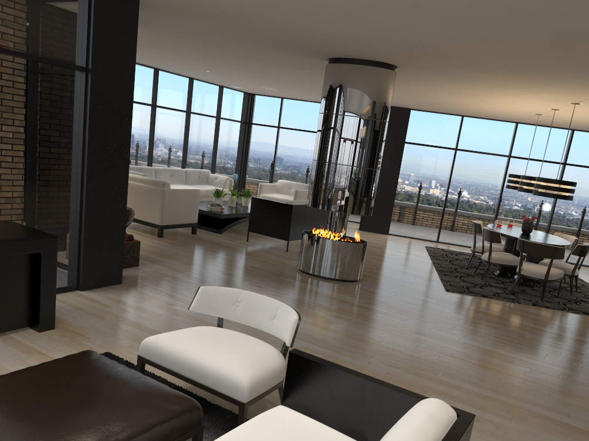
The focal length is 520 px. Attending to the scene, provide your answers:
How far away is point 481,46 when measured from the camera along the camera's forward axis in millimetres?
4906

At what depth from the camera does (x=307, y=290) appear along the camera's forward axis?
609 centimetres

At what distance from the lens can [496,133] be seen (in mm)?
11066

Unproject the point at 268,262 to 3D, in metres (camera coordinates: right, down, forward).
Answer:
(-0.37, 0.59, 7.28)

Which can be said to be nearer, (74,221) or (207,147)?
(74,221)

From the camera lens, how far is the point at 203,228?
9090 mm

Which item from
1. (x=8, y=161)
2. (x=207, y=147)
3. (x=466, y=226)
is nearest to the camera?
(x=8, y=161)

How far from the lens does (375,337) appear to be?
4795 millimetres

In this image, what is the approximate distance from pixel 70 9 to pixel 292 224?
445 centimetres

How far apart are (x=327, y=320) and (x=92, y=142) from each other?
9.06 ft

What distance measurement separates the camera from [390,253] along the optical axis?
366 inches

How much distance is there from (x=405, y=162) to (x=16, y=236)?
9032mm

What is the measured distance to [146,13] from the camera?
18.3 feet

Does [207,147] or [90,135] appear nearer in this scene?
[90,135]

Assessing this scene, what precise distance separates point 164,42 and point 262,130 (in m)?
6.06

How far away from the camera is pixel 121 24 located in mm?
4878

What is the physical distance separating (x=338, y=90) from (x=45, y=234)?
12.9ft

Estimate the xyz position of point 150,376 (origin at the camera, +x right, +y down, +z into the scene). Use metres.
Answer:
(-0.96, 1.04, 3.40)

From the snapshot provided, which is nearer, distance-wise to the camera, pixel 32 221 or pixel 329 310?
pixel 32 221

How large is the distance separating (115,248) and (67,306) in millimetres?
867

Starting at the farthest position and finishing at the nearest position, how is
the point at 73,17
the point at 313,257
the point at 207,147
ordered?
1. the point at 207,147
2. the point at 313,257
3. the point at 73,17

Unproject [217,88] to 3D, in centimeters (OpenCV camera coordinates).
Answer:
(-175, -297, 1210)

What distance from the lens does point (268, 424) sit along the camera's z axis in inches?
80.9
